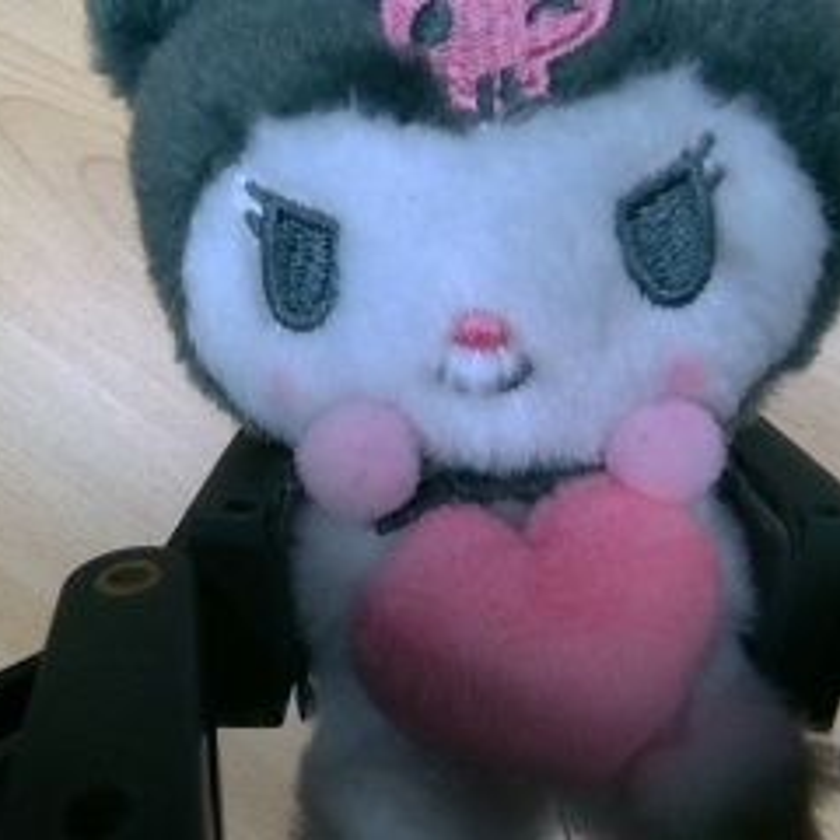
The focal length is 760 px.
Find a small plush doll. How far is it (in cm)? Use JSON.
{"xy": [505, 208], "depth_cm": 6.1}
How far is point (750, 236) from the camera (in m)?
0.06
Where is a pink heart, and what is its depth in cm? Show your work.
Location: (537, 628)
Edges: (391, 558), (692, 682)
Size in pixels = √((692 - 391)² + (682 - 558)²) = 326 px
True size ≈ 2.8 cm
Depth = focal length × true size / size in pixels = 760 × 2.8 / 326 = 6.5 cm
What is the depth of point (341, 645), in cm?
7.4
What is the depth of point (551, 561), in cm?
6.8
